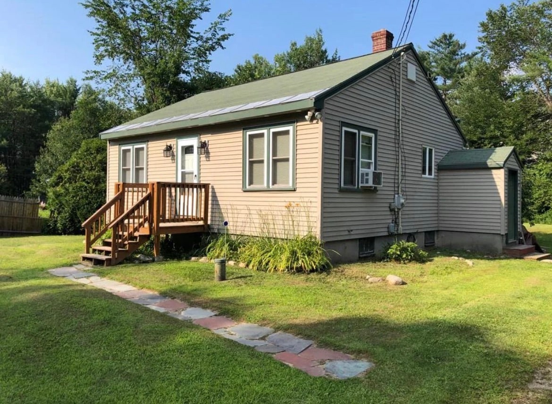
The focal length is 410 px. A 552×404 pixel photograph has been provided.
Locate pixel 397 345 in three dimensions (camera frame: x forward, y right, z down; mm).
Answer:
(3949, 1172, 1391)

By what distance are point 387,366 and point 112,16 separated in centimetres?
2784

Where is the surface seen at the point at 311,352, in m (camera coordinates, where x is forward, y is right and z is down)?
(3.84, 0.34, 1.42)

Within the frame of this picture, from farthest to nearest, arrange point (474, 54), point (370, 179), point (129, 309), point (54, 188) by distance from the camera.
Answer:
point (474, 54), point (54, 188), point (370, 179), point (129, 309)

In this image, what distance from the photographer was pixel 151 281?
6840 mm

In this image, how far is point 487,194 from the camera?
11.0m

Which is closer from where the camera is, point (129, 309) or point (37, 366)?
point (37, 366)

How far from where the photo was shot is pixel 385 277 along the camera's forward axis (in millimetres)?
7230

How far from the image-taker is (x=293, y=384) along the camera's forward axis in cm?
309

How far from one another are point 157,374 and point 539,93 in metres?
29.5

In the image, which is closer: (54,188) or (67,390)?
(67,390)

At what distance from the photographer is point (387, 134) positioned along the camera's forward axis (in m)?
10.0

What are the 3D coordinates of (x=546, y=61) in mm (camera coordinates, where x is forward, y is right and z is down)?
(23656, 15694, -8168)

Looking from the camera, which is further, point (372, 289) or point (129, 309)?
point (372, 289)

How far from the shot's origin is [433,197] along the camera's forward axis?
11875 mm

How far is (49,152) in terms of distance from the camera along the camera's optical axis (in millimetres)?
29953

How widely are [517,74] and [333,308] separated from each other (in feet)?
90.7

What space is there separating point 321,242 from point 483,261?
4326 mm

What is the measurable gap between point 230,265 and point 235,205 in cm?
168

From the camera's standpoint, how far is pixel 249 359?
3.57 meters

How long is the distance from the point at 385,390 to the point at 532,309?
10.8 ft

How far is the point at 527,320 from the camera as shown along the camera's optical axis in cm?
473

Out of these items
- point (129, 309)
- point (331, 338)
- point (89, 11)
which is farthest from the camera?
point (89, 11)
